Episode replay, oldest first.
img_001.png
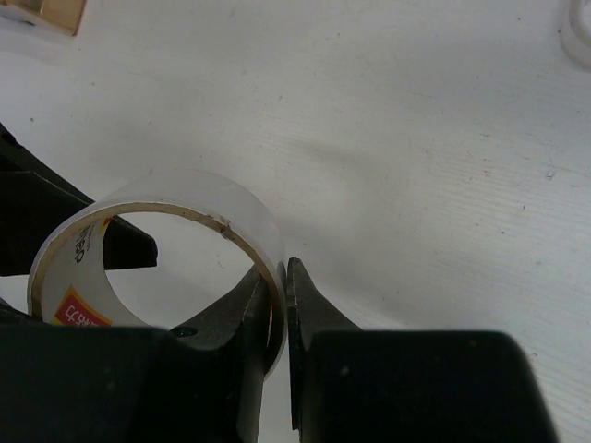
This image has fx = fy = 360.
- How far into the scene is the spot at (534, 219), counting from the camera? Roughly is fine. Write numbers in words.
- Eight inches.
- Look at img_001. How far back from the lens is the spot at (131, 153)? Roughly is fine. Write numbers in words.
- Thirteen inches.
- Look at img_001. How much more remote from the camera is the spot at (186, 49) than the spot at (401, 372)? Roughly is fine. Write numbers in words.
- Eleven inches.
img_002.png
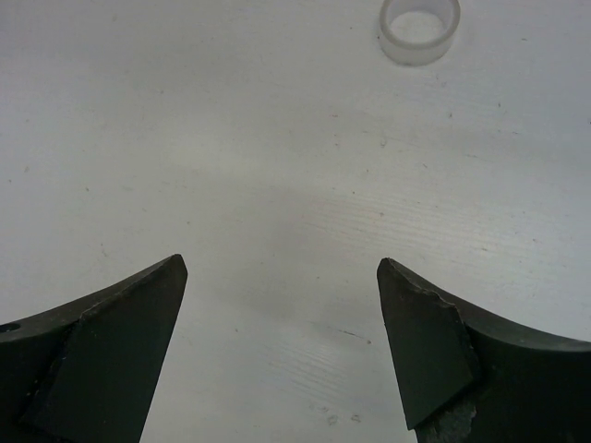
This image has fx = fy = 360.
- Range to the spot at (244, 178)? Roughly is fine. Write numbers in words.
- Ten inches.
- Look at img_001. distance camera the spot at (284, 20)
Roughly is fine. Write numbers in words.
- Eleven inches.
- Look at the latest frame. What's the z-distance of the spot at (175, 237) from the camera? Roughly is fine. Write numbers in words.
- Eleven inches.
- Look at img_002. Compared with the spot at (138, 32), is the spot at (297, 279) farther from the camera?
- No.
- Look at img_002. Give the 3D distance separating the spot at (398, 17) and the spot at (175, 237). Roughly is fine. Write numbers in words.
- Nine inches.
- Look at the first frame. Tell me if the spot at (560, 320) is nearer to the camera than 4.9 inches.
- No.
